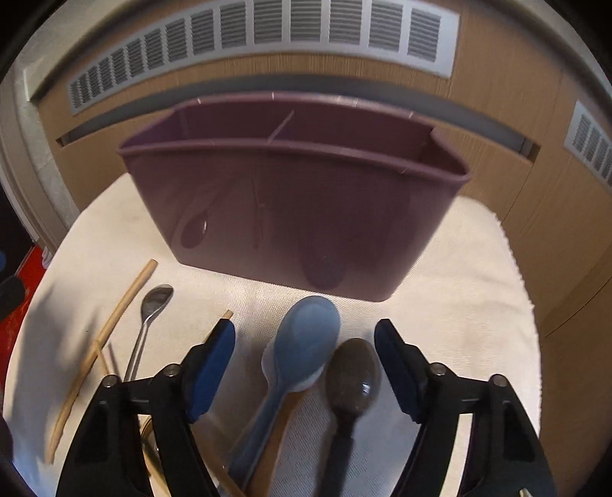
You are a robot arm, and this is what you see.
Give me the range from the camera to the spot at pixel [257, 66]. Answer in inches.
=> About 6.9 in
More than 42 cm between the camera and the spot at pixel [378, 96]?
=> No
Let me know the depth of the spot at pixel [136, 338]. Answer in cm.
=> About 13.6 cm
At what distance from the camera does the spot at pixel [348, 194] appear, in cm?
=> About 8.7 cm
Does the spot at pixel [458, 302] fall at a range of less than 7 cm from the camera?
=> No
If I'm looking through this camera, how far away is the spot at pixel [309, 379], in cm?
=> About 10.8 cm
